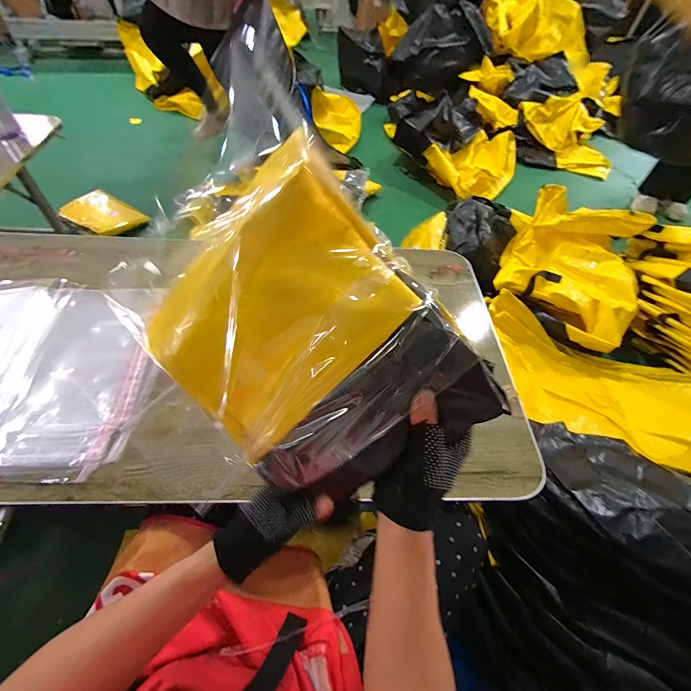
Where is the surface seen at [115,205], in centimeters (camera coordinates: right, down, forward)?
(-114.3, -69.8, 171.8)

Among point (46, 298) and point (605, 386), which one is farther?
point (605, 386)

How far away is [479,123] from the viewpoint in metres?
2.196

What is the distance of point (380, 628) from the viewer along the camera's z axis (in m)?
0.305

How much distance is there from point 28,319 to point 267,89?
1.327 metres

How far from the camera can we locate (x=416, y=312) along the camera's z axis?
0.246m

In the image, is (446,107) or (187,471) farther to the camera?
(446,107)

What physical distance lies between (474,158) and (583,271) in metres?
1.158

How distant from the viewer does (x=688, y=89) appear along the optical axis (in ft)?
4.221

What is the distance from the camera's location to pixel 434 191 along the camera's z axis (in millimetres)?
2066

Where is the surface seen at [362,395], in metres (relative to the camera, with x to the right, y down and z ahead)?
(0.013, 0.037, 0.257)

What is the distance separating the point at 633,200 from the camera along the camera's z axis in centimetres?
207.9

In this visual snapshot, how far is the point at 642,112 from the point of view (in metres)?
1.422

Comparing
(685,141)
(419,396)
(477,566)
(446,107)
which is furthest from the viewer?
(446,107)

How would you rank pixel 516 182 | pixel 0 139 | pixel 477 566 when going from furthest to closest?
pixel 516 182
pixel 0 139
pixel 477 566

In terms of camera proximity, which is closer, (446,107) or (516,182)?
(446,107)

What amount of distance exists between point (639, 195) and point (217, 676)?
2.863 m

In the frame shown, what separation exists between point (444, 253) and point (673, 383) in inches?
35.78

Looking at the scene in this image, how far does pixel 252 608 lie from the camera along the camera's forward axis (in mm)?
490

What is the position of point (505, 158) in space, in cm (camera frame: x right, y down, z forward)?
(97.1, -113.5, 209.5)

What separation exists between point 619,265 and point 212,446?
152.9 centimetres

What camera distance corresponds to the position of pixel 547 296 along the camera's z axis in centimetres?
116.5

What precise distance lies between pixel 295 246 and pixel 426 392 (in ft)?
0.476
